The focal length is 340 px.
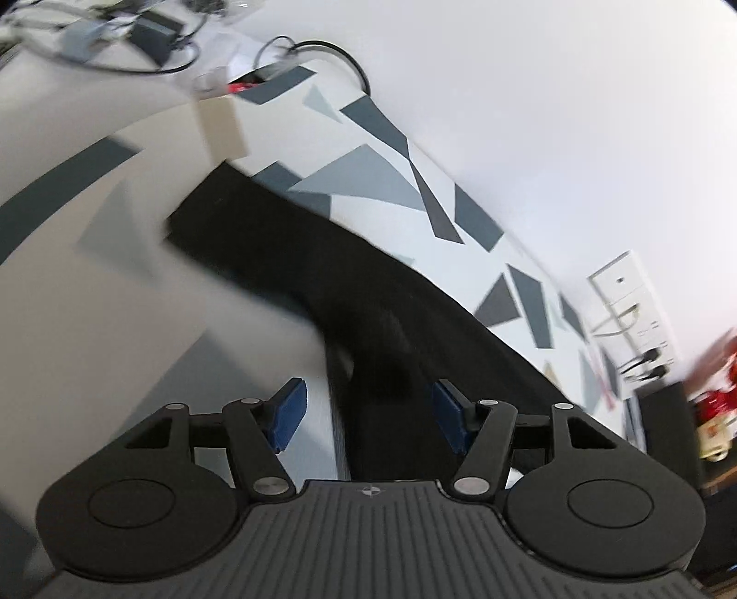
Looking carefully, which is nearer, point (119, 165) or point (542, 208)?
point (119, 165)

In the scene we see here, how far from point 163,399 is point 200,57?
1.134ft

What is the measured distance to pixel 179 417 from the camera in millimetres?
87

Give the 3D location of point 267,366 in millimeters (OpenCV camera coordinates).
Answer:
(-52, 31, 173)

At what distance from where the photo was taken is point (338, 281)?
22.5 cm

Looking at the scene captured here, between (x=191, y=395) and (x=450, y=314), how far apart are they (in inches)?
8.20

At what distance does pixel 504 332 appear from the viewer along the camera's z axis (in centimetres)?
33.6

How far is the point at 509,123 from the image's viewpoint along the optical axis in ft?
1.33

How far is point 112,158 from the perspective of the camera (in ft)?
0.51

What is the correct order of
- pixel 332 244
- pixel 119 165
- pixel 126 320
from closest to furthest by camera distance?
pixel 126 320 → pixel 119 165 → pixel 332 244

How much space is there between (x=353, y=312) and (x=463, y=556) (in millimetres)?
179

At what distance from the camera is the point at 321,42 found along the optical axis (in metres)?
0.38

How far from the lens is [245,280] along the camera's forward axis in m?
0.19

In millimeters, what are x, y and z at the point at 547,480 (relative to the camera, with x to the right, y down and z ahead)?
(37, 36, 57)

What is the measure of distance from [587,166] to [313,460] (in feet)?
1.69

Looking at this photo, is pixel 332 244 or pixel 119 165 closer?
pixel 119 165

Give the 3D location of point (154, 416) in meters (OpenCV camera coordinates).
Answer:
(-0.064, 0.033, 0.086)

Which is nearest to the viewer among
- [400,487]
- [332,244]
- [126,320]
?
[400,487]

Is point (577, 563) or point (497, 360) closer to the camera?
point (577, 563)

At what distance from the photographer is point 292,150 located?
0.28 meters

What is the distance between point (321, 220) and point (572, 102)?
39.9 centimetres

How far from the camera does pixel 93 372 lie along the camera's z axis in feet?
0.37

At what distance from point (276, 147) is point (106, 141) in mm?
151
